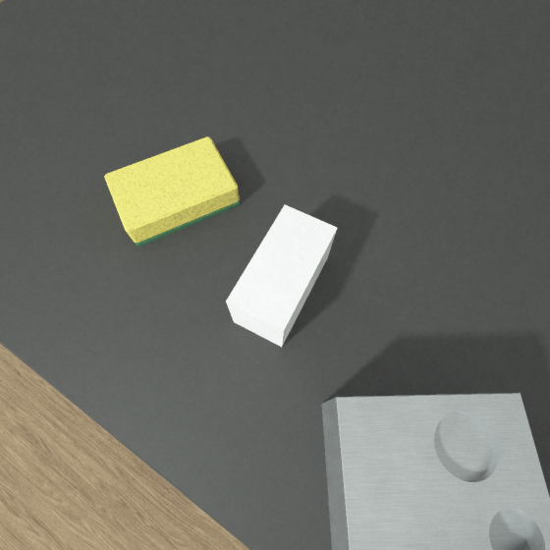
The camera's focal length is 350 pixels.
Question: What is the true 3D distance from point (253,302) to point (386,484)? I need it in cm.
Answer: 13.1 centimetres

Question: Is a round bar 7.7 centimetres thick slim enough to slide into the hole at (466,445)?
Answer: No

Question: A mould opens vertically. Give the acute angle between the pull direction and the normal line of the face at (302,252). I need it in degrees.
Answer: 0 deg

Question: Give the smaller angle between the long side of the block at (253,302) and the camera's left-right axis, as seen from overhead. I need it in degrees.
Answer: 62 deg

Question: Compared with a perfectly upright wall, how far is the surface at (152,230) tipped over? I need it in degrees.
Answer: 1 deg

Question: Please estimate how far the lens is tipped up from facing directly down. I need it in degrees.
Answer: 23 deg

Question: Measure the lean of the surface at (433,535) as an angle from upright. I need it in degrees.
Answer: 90 deg

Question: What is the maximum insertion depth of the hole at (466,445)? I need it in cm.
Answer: 0.6 centimetres

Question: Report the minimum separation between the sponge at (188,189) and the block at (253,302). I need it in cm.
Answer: 5.4 centimetres

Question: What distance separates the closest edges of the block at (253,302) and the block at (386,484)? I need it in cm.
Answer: 5.2 centimetres

